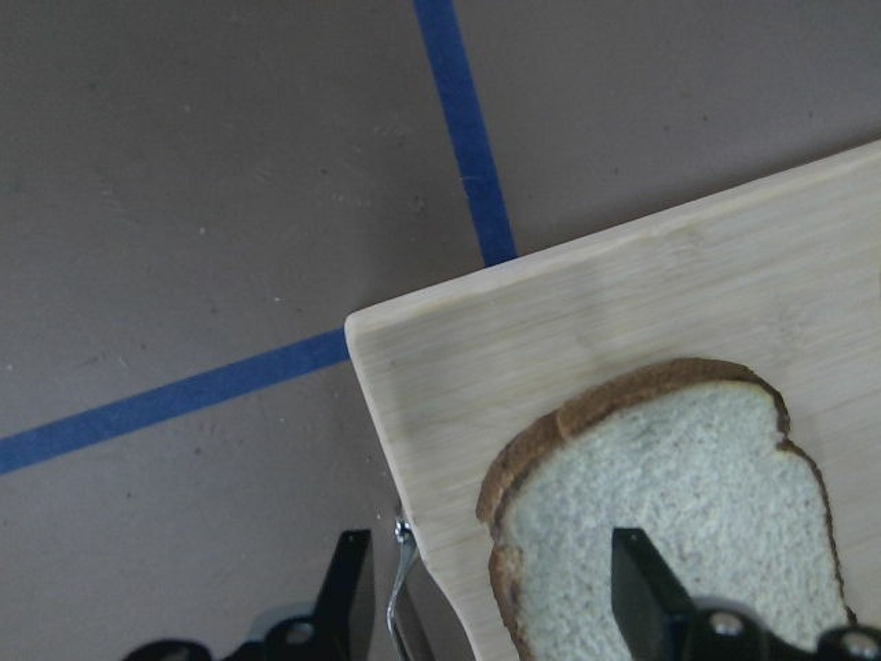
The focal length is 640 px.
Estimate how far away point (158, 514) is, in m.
0.189
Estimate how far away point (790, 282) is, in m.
0.184
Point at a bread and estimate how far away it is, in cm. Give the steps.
Position in the image: (677, 450)
Endpoints: (490, 559), (824, 486)
Size in pixels = sqrt((824 - 490)**2 + (559 - 486)**2) = 342 px
Real size ~ 10.3 cm
Depth = focal length * real size / size in pixels = 640 * 10.3 / 342 = 19.3 cm
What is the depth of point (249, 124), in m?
0.164
